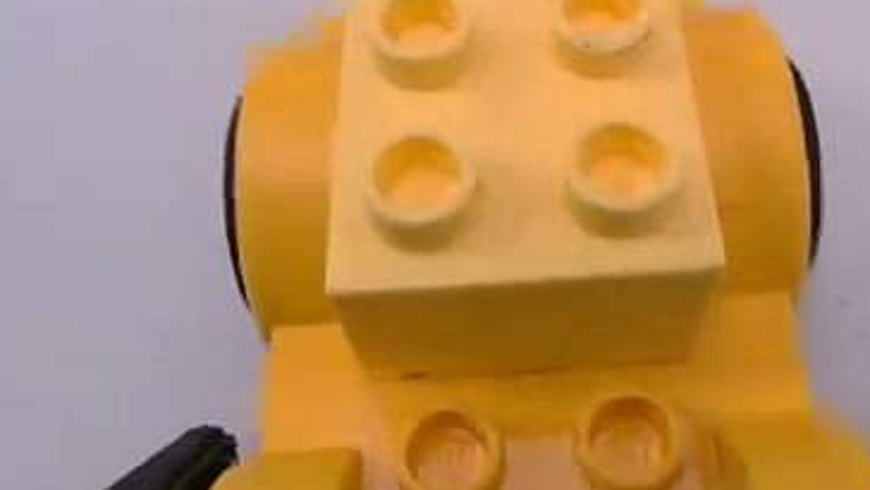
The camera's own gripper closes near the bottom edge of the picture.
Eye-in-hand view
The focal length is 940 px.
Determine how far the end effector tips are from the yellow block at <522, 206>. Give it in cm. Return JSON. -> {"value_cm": 3.5}
